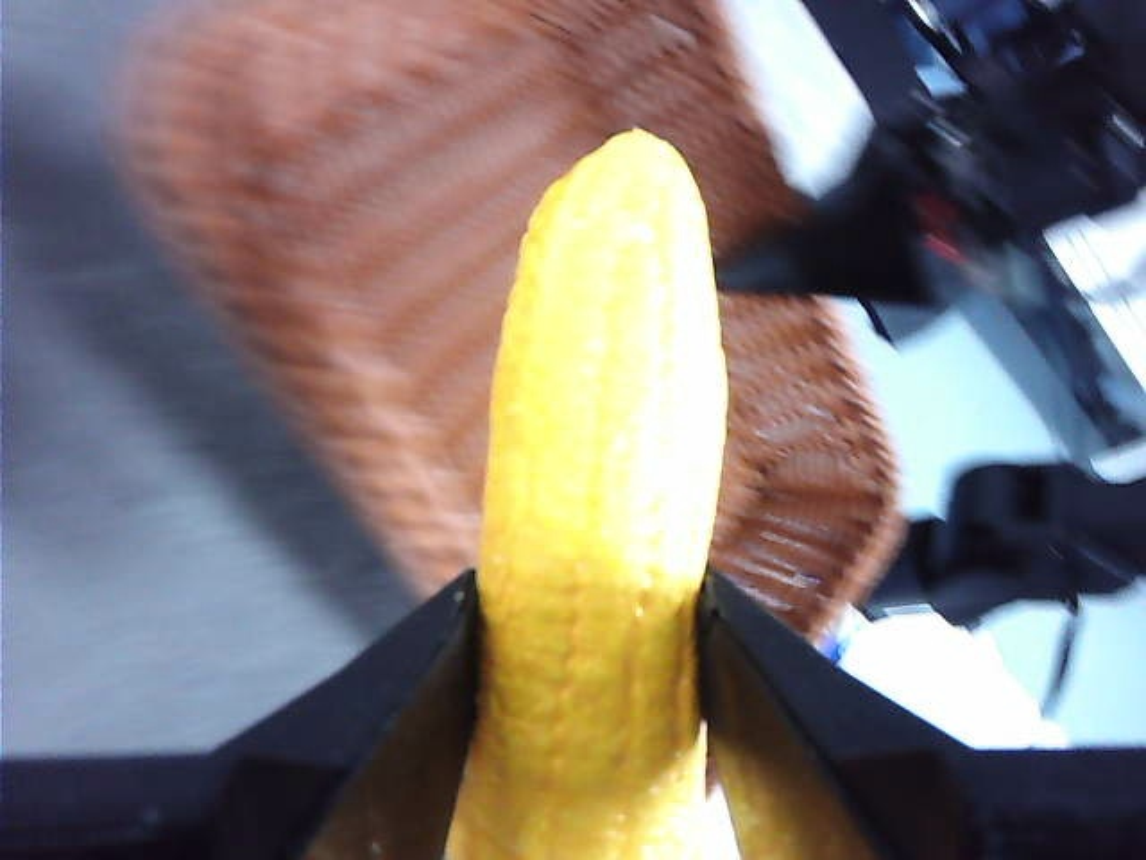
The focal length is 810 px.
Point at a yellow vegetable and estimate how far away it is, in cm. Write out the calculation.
Position in the image: (611, 384)
Edges: (485, 492), (715, 504)
Apparent size = √((715 - 485)² + (504 - 492)²) = 230 px
Physical size ≈ 3.2 cm
Distance from the camera = focal length · physical size / apparent size = 810 · 3.2 / 230 = 11.3 cm
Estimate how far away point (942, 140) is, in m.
0.299
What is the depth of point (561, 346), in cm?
10.9
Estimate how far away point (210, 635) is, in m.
0.293
